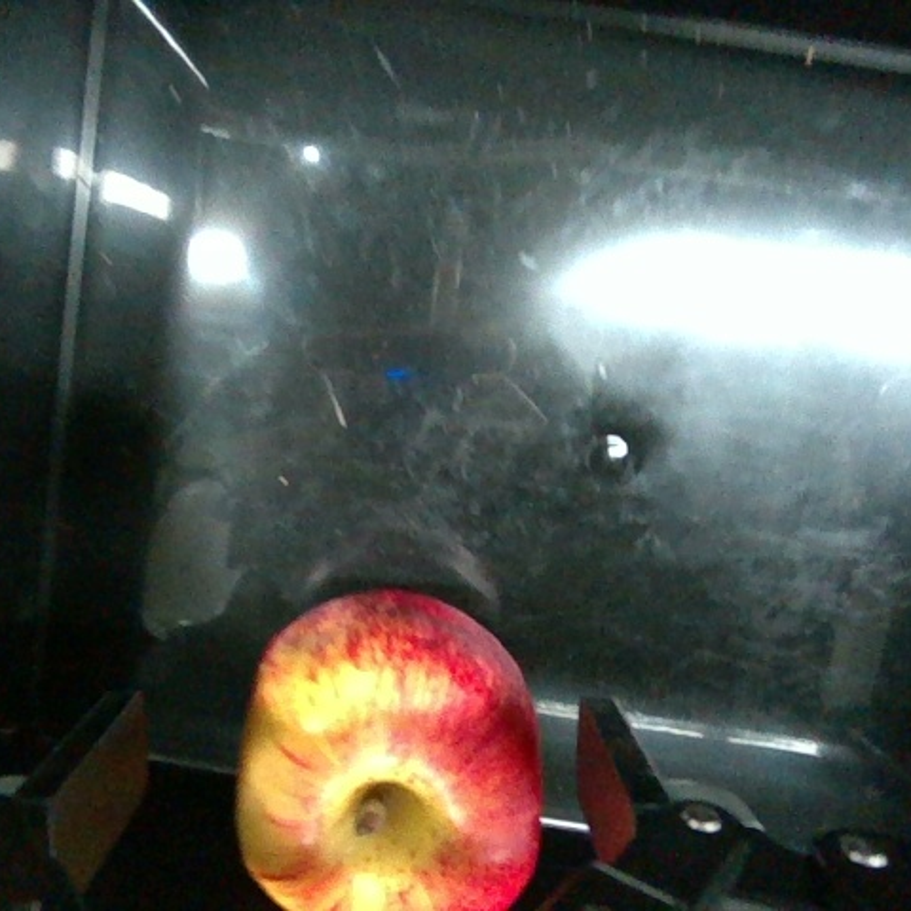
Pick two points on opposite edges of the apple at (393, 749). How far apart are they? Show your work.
True size ≈ 6.3 cm
Edge pixels: (241, 749), (539, 749)
Apparent size = 539 − 241 = 298 px
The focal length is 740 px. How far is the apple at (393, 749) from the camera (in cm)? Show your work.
Distance = focal length × true size / apparent size = 740 × 6.3 / 298 = 15.6 cm
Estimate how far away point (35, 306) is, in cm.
18.2
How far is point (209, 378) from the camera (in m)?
0.200
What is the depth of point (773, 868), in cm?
10.1
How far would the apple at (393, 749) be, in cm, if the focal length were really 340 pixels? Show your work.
Distance = focal length × true size / apparent size = 340 × 6.3 / 298 = 7.2 cm
